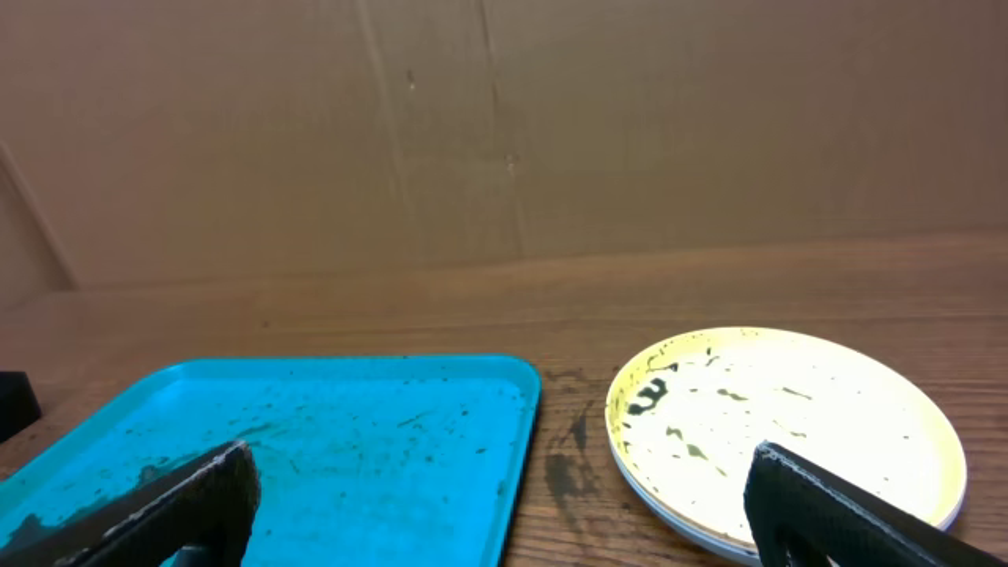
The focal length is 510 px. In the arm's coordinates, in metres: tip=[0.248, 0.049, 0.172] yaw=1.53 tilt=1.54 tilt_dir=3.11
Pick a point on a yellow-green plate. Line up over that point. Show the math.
Yellow-green plate: at (726, 388)
Where the gripper would land: below the picture
Gap right in the picture ≈ 0.127 m
Gap up in the picture ≈ 0.217 m
Picture right, in the arm's axes = (cos(yaw), sin(yaw)) = (cos(1.53), sin(1.53)) = (0.041, 0.999)
Picture up, in the arm's axes = (-sin(yaw), cos(yaw)) = (-0.999, 0.041)
Move = gap right × picture right + gap up × picture up = 0.127 × (0.041, 0.999) + 0.217 × (-0.999, 0.041) = (-0.212, 0.136) m
Goal = tip + move = (0.248, 0.049) + (-0.212, 0.136) = (0.036, 0.185) m
Length of the move = √((-0.212)² + 0.136²) = 0.252 m
Lined up before moving (within 0.02 m)? 0.252 ≥ 0.02, so no
